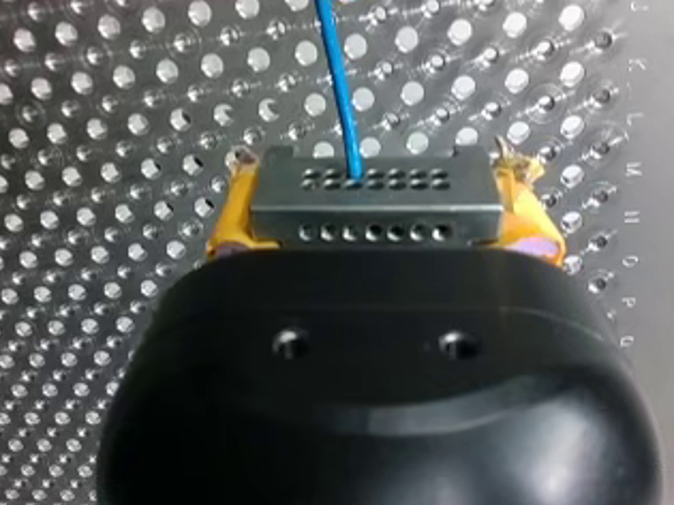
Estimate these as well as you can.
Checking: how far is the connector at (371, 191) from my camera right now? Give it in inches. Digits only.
4.9
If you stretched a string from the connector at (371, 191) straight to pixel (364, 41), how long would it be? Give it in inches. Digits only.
5.8
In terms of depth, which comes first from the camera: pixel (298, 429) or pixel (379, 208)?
pixel (298, 429)
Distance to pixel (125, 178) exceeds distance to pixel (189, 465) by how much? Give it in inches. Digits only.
8.9
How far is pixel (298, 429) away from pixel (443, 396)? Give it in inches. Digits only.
0.6
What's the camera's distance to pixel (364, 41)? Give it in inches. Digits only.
9.9
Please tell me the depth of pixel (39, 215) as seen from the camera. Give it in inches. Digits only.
12.4
